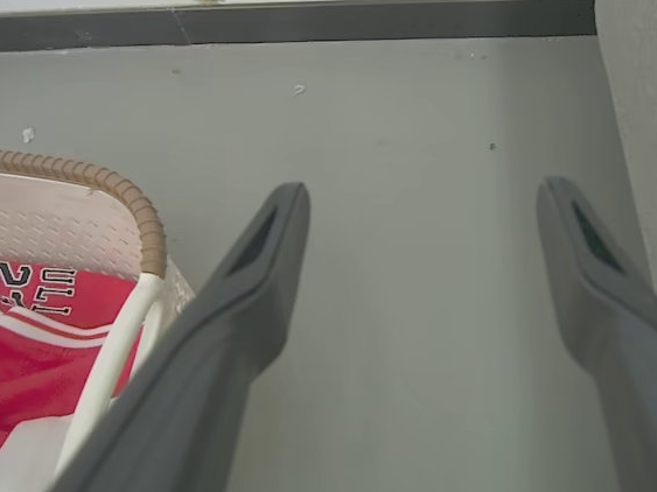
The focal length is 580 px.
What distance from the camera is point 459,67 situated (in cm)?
49.3

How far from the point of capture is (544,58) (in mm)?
481

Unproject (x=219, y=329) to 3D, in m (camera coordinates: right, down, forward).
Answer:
(-0.014, 0.011, 0.080)

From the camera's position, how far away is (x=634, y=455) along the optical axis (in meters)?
0.067

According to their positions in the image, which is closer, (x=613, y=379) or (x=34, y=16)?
(x=613, y=379)

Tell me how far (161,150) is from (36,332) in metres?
0.184

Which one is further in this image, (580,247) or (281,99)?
(281,99)

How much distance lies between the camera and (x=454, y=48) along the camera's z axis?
19.83 inches

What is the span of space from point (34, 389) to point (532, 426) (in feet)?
0.962

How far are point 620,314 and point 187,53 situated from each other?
54.4cm

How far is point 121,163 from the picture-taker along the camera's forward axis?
0.505m

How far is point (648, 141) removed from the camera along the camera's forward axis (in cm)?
25.8

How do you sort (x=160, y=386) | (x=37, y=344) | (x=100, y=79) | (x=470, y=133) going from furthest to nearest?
(x=100, y=79) → (x=470, y=133) → (x=37, y=344) → (x=160, y=386)

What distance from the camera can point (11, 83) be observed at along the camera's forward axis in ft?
1.880

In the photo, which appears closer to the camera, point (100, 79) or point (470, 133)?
point (470, 133)

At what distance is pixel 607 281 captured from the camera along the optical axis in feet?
0.260

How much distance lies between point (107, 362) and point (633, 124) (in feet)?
0.867

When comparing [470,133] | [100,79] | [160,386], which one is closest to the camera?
[160,386]

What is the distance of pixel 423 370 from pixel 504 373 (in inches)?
2.06

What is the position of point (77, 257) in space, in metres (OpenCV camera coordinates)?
(-0.163, 0.006, 0.401)

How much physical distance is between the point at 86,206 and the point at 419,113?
0.886 ft

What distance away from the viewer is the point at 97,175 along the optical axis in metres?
0.298

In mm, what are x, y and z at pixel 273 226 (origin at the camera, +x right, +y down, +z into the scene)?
(-9, -3, 97)
